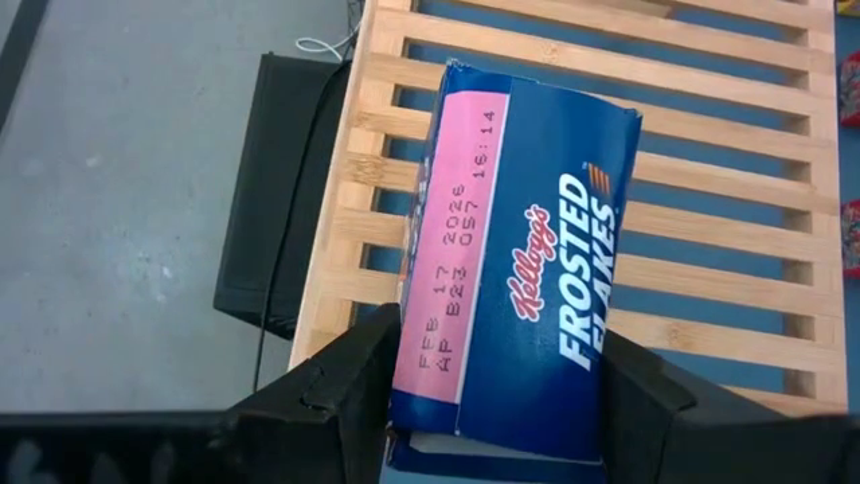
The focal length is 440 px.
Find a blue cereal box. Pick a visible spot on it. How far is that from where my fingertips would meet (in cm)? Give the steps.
Where the fingertips would meet: pixel (474, 322), depth: about 11.0 cm
Blue cereal box: pixel (527, 167), depth: about 8.1 cm
Ahead = object depth - fingertip depth = 8.1 - 11.0 = -2.9 cm
Right of the fingertips: about 0.7 cm
Down from the fingertips: about -3.4 cm
Straight-line distance = sqrt(ahead^2 + right^2 + down^2) = sqrt((-2.9)^2 + 0.7^2 + (-3.4)^2) = 4.5 cm
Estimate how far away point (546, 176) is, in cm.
8.1
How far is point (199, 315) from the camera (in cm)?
117.9
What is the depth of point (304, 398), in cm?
6.1
